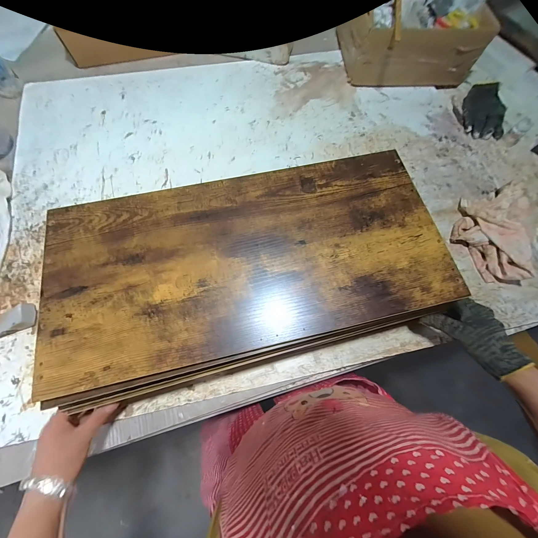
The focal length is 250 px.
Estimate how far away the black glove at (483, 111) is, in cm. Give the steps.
Opposite edges: (484, 83), (484, 139)
Physical size ≈ 14.8 cm
Size in the image = 139 - 83 = 56 px
Depth = focal length · physical size / size in the image = 250 · 14.8 / 56 = 66.1 cm
